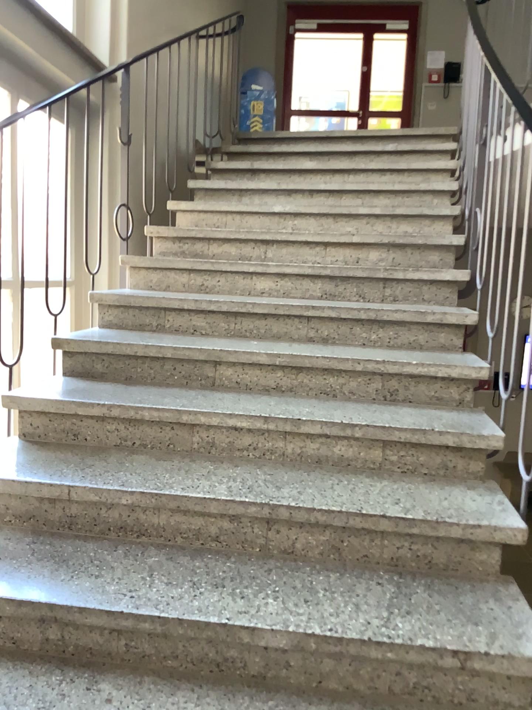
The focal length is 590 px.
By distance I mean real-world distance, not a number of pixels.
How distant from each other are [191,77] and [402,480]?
2940 mm

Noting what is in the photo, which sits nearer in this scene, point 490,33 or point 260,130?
point 490,33

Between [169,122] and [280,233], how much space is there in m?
1.04

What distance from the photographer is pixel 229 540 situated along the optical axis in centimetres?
162

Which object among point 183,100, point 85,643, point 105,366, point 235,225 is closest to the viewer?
point 85,643

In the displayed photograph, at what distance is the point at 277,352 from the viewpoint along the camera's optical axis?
2.20 m

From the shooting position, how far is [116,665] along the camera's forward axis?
1365 millimetres

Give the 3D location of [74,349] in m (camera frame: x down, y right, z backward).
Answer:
(0.01, -0.73, -2.26)

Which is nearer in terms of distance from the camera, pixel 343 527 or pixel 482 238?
pixel 343 527

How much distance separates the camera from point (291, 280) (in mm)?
2709

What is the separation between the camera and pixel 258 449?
187 centimetres

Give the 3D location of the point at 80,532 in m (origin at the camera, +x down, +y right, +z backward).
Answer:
(0.53, -0.52, -1.67)

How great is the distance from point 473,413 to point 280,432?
0.65 meters

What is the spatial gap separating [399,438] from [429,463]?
0.12 metres

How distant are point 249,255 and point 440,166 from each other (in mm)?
1440

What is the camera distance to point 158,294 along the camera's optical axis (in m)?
2.52

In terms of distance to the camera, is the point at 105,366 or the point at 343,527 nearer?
the point at 343,527

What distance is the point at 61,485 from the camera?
1661mm

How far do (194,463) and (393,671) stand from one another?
0.82 meters

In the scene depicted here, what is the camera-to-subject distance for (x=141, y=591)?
1.39 m

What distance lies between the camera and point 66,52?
2.73 meters

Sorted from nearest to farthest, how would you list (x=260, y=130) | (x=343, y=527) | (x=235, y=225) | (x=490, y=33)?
(x=343, y=527) < (x=235, y=225) < (x=490, y=33) < (x=260, y=130)

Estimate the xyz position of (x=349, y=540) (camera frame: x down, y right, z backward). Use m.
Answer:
(0.52, 0.23, -1.58)
